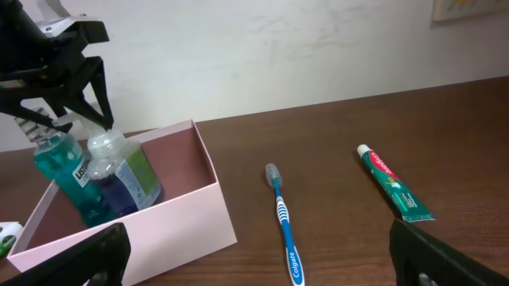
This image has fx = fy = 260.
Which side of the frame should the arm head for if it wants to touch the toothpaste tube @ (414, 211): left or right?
Right.
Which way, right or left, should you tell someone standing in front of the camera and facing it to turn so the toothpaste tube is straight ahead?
Left.
